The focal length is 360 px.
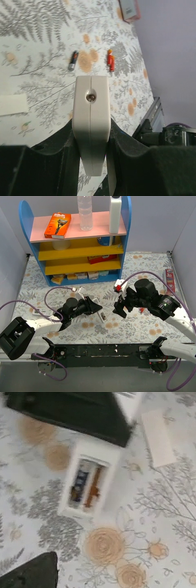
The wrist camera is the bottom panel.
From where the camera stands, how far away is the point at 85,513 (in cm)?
30.3

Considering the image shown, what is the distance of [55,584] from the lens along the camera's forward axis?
0.491 ft

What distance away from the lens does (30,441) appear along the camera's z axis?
0.40 metres

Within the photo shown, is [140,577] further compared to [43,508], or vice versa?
[43,508]

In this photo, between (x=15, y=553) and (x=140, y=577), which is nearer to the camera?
(x=140, y=577)

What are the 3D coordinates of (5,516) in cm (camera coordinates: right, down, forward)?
(-9.4, 2.8, 38.8)

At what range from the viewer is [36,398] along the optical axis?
0.25 meters

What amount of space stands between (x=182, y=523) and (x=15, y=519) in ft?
0.57

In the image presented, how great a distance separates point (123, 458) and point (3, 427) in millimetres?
133

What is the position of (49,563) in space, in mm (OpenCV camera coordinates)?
(-18, 29, 140)

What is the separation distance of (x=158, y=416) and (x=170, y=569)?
0.532ft

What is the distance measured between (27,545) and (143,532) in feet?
0.39

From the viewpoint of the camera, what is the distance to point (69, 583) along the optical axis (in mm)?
366

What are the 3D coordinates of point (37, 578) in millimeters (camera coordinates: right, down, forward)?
(-21, 31, 128)

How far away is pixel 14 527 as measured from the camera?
1.261 ft

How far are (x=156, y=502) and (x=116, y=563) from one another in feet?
0.25

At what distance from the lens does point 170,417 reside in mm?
380

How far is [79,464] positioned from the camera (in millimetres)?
281

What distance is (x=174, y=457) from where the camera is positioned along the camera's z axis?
0.37m
